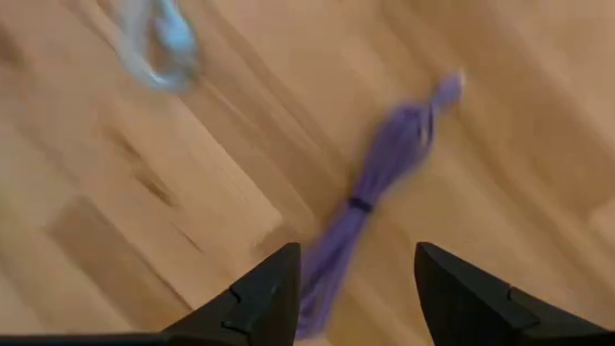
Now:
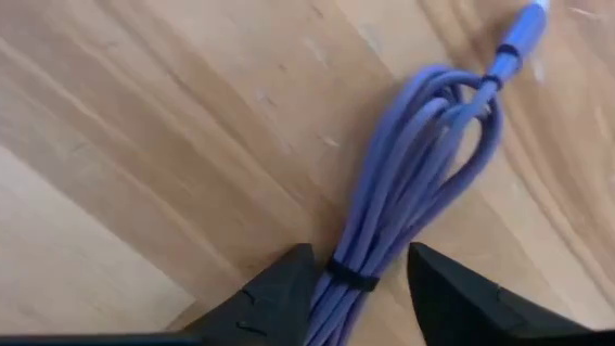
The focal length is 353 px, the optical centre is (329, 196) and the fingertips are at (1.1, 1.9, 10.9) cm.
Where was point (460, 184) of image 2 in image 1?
[418, 158]
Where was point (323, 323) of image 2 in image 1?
[338, 238]
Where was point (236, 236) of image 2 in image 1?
[306, 183]
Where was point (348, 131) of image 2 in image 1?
[360, 132]
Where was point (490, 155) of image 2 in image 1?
[433, 144]
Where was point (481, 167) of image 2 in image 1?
[429, 151]
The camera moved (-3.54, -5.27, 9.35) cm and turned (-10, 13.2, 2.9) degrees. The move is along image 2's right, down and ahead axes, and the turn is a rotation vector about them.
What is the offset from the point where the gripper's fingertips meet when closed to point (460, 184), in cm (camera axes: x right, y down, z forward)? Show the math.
In image 1: (418, 158)
Lens distortion: small
With the camera's turn undone = (418, 158) rotated by (10, -13.2, -2.9) degrees = (333, 93)
Disparity in x = 333 - 460 = -127 px
Pixels from centre = 333 - 329 = 4 px
Depth = (focal length * move right - pixels from centre * move ahead) / disparity = (353 * (-3.54) - 4 * 9.35) / (-127) = (-1249.62 - 37.4) / (-127) = -1287.02 / (-127) = 10.1 cm
Right of the camera = (x - centre x) * depth / focal length = (460 - 329) * 10.1 / 353 = 3.7 cm
Down from the camera = (y - centre y) * depth / focal length = (184 - 196) * 10.1 / 353 = -0.3 cm
Offset = (right, down, depth) - fingertips = (3.7, -0.3, 10.1) - (1.1, 1.9, 10.9) = (2.6, -2.2, -0.8) cm
Would closing now pinch that exact spot? no
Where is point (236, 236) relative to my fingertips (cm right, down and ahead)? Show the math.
In image 1: (306, 183)
Lens distortion: small
With the camera's turn undone = (306, 183) rotated by (10, -13.2, -2.9) degrees = (218, 121)
Disparity in y = 121 - 236 = -115 px
Pixels from centre = 121 - 196 = -75 px
Depth = (focal length * move down - pixels from centre * move ahead) / disparity = (353 * (-5.27) - (-75) * 9.35) / (-115) = (-1860.31 - (-701.25)) / (-115) = -1159.06 / (-115) = 10.1 cm
Right of the camera = (x - centre x) * depth / focal length = (236 - 329) * 10.1 / 353 = -2.7 cm
Down from the camera = (y - centre y) * depth / focal length = (236 - 196) * 10.1 / 353 = 1.1 cm
Offset = (right, down, depth) - fingertips = (-2.7, 1.1, 10.1) - (1.1, 1.9, 10.9) = (-3.8, -0.8, -0.8) cm
Would closing now pinch that exact spot? maybe
